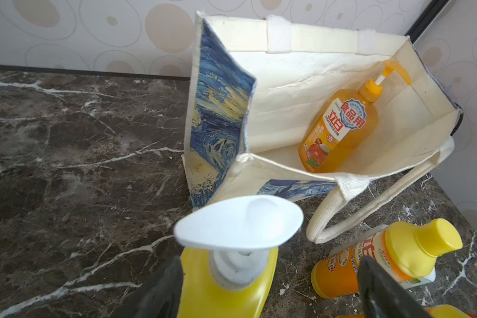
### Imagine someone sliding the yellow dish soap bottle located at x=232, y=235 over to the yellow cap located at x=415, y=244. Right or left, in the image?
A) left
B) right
B

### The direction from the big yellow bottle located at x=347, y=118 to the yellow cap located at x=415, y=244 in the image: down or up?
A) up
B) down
B

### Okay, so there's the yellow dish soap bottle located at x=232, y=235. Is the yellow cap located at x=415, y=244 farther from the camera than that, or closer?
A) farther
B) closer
A

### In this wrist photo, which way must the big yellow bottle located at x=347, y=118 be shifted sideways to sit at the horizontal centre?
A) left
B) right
A

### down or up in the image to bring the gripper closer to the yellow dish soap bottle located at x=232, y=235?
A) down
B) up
B

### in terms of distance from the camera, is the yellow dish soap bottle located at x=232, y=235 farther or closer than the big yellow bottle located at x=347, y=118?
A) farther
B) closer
B

